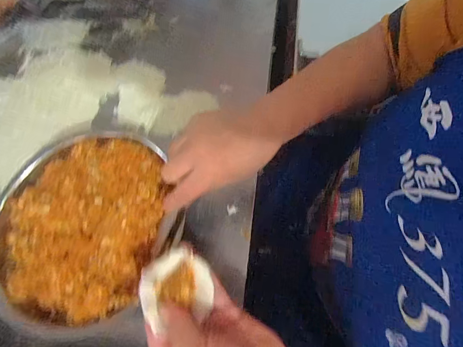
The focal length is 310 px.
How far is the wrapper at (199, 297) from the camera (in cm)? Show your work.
Endpoints: (138, 298), (212, 276)
True span ~ 7.0 cm
Apparent span = sqrt((212 - 138)**2 + (298 - 276)**2) = 77 px
Depth = focal length * true span / apparent span = 310 * 7.0 / 77 = 28.2 cm
